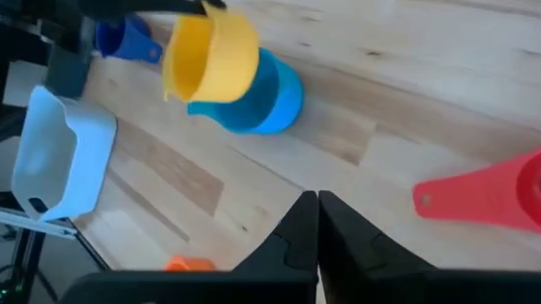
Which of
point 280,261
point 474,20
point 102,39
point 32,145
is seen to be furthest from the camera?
point 32,145

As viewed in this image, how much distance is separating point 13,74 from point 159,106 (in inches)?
25.91

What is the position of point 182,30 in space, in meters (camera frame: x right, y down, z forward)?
(-0.072, -0.100, 0.271)

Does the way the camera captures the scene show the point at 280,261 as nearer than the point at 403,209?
Yes

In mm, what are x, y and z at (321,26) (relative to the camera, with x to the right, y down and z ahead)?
(53, -130, 334)

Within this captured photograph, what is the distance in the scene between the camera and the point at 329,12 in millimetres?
330

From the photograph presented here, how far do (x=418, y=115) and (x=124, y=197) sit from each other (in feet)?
1.48

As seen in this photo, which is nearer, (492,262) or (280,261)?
(280,261)

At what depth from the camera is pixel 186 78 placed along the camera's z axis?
0.27m

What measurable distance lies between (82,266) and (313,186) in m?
0.49

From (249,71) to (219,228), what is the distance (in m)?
0.22

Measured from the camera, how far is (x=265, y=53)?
29.8 centimetres

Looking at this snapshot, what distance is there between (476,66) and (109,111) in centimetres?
53.8

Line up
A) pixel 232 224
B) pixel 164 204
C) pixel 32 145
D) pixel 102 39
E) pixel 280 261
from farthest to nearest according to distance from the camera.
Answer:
pixel 32 145 > pixel 102 39 > pixel 164 204 > pixel 232 224 > pixel 280 261

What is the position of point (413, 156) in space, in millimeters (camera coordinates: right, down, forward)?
(123, 4, 275)

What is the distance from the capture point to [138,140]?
51.3 cm

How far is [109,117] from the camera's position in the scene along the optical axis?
1.785 feet

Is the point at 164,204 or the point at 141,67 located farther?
the point at 141,67

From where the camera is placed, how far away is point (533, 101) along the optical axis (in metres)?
0.23

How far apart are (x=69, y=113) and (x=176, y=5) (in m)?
0.34

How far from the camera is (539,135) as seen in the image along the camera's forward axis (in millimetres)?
224

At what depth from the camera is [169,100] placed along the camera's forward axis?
47.4cm

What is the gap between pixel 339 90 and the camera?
1.045 feet
